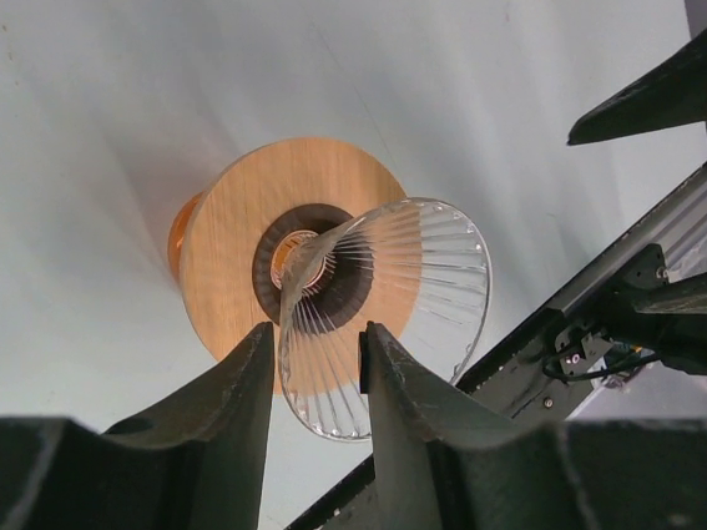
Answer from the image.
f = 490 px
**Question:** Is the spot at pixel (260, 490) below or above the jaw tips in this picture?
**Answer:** below

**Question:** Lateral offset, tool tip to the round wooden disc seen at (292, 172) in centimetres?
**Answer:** 1.2cm left

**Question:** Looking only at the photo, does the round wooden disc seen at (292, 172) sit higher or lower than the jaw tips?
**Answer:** higher

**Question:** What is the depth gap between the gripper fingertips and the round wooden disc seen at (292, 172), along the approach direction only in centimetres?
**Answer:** ~8.9cm

